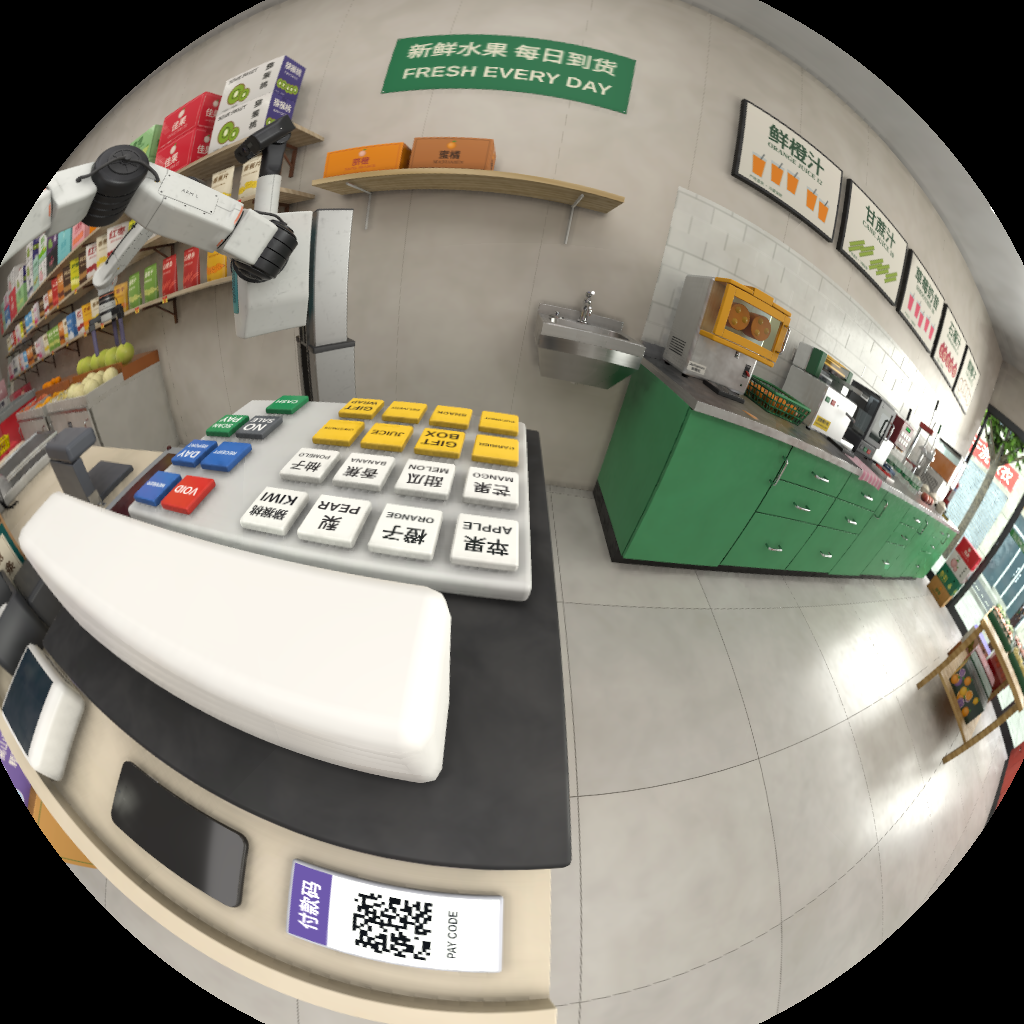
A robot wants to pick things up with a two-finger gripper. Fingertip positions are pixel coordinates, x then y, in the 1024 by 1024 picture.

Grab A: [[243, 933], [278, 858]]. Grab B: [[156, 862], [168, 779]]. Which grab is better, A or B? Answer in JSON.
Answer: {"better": "B", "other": "misses"}

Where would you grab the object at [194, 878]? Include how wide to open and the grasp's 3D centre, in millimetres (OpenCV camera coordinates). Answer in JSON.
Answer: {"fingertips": [[167, 873], [184, 788]], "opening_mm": 90, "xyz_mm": [-267, 253, 80]}

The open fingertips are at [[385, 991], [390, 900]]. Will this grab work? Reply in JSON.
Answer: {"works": false, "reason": "finger_hits_object"}

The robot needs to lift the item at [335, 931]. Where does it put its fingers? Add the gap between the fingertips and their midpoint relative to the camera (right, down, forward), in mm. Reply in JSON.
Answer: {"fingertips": [[388, 969], [393, 873]], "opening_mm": 90, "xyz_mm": [-82, 278, 96]}

